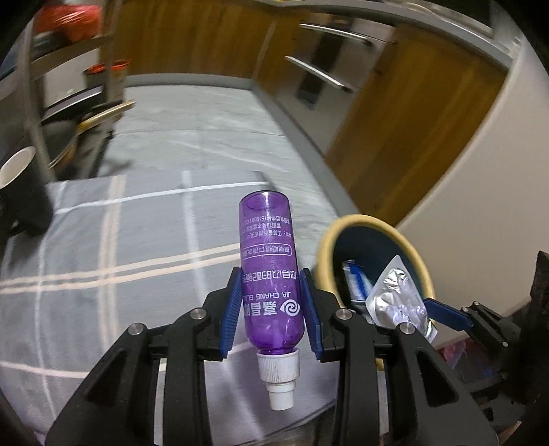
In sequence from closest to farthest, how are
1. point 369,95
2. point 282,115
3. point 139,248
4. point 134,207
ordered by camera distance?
1. point 139,248
2. point 134,207
3. point 369,95
4. point 282,115

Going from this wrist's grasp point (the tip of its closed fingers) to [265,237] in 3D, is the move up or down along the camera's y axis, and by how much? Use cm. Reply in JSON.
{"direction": "up", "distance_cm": 2.8}

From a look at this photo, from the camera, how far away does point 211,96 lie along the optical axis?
3.821ft

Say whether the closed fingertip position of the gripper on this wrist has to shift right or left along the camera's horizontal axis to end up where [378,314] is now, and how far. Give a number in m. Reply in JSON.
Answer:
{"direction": "right", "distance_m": 0.075}

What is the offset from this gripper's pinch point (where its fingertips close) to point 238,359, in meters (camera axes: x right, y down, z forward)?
(-0.035, 0.110, 0.062)

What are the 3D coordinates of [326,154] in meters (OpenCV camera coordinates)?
(0.215, -0.277, 0.777)

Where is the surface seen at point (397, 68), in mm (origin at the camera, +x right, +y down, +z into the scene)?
(375, -466, 407)

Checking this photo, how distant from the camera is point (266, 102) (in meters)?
1.206

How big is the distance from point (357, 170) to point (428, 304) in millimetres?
578

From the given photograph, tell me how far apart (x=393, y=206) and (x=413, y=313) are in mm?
489

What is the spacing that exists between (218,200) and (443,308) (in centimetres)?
32.8

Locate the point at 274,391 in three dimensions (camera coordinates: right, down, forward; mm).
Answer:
(2, 87, 85)

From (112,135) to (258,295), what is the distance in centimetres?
96.9

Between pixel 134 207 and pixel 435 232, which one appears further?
pixel 435 232

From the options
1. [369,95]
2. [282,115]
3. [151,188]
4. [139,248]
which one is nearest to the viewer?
[139,248]

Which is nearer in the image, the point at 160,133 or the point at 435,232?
the point at 435,232

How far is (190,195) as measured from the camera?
31.3cm

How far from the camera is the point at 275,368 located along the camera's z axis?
87 mm

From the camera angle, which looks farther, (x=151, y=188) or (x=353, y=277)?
(x=353, y=277)

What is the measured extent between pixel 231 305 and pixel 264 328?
0.072 ft

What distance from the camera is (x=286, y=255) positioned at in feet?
0.358

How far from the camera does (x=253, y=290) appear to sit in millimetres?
103

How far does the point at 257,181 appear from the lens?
14.77 inches

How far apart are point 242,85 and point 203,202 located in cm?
149.9

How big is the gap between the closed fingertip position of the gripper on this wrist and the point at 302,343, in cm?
14.6

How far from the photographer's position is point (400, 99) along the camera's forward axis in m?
0.439

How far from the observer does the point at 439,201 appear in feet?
1.046
